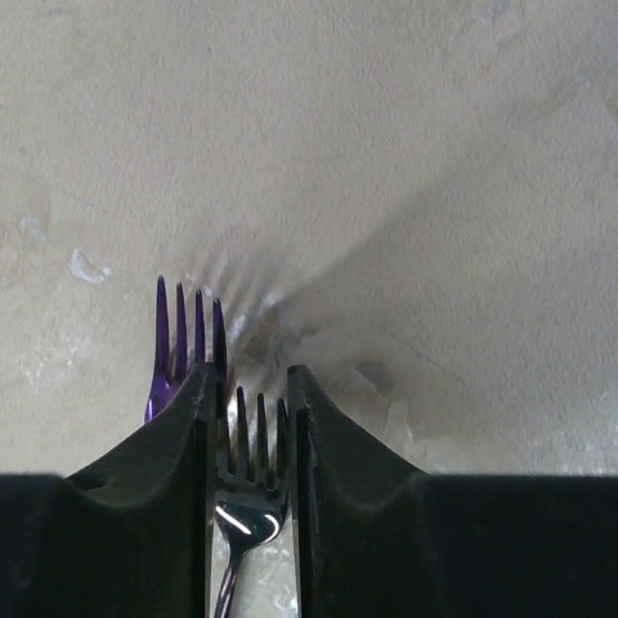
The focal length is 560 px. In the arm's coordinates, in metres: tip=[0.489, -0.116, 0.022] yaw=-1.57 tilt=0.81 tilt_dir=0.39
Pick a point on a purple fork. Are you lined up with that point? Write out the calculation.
Purple fork: at (164, 374)
Spot straight below the gripper: (264, 368)
Gap right in the picture ≈ -0.030 m
Gap up in the picture ≈ -0.004 m
Picture right, in the arm's axes = (cos(yaw), sin(yaw)) = (cos(-1.57), sin(-1.57)) = (0.001, -1.000)
Picture up, in the arm's axes = (-sin(yaw), cos(yaw)) = (1.000, 0.001)
Move = gap right * picture right + gap up * picture up = -0.030 * (0.001, -1.000) + (-0.004) * (1.000, 0.001) = (-0.004, 0.030) m
New position = tip + move = (0.489, -0.116) + (-0.004, 0.030) = (0.485, -0.086) m
Length of the move = sqrt((-0.004)^2 + 0.030^2) = 0.030 m
Lined up (within 0.02 m)? 0.030 >= 0.02, so no
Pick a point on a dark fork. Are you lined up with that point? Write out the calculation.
Dark fork: at (251, 483)
Spot straight below the gripper: (264, 368)
Gap right in the picture ≈ 0.000 m
Gap up in the picture ≈ -0.030 m
Picture right, in the arm's axes = (cos(yaw), sin(yaw)) = (cos(-1.57), sin(-1.57)) = (0.001, -1.000)
Picture up, in the arm's axes = (-sin(yaw), cos(yaw)) = (1.000, 0.001)
Move = gap right * picture right + gap up * picture up = 0.000 * (0.001, -1.000) + (-0.030) * (1.000, 0.001) = (-0.030, 0.000) m
New position = tip + move = (0.489, -0.116) + (-0.030, 0.000) = (0.459, -0.116) m
Length of the move = sqrt((-0.030)^2 + 0.000^2) = 0.030 m
Lined up (within 0.02 m)? 0.030 >= 0.02, so no
